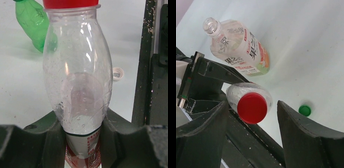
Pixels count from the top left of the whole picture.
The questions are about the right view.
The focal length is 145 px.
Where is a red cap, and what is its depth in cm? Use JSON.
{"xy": [252, 108], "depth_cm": 14.8}
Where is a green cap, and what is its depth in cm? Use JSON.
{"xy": [305, 110], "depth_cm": 36.3}
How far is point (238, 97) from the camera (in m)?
0.18
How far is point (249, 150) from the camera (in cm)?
40.4
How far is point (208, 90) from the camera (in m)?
0.23
